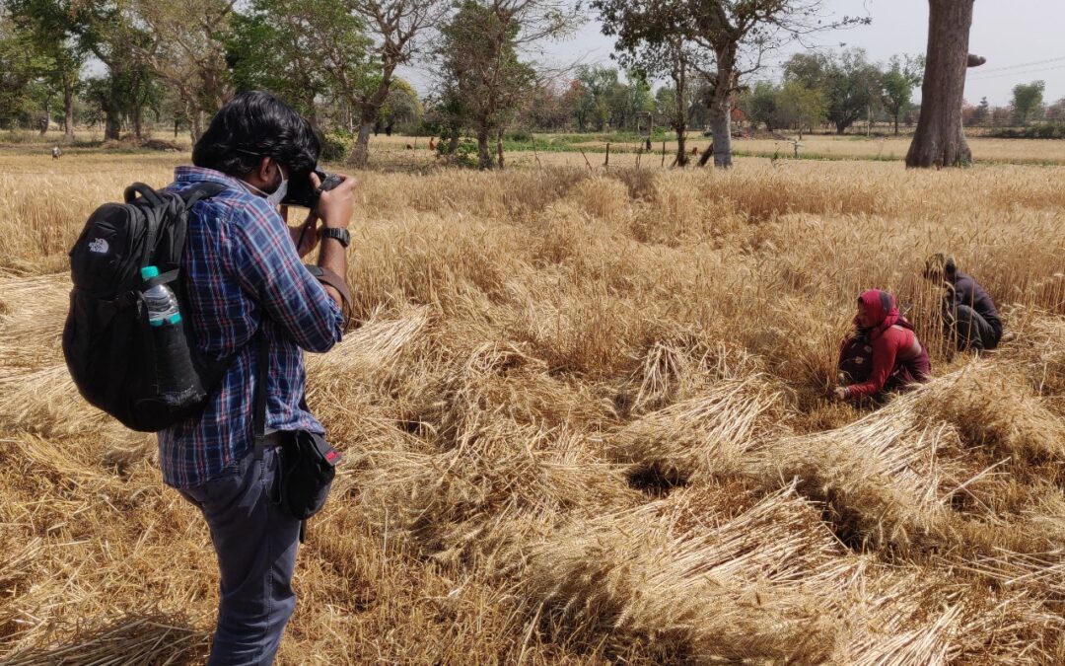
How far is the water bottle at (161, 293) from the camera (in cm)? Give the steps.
Edge pixels: (150, 265), (167, 325)
Real size ≈ 13.2 cm
Size in pixels = √((167 - 150)² + (325 - 265)²) = 62 px
Focal length ≈ 700 px
Distance = focal length × real size / size in pixels = 700 × 13.2 / 62 = 149.0 cm
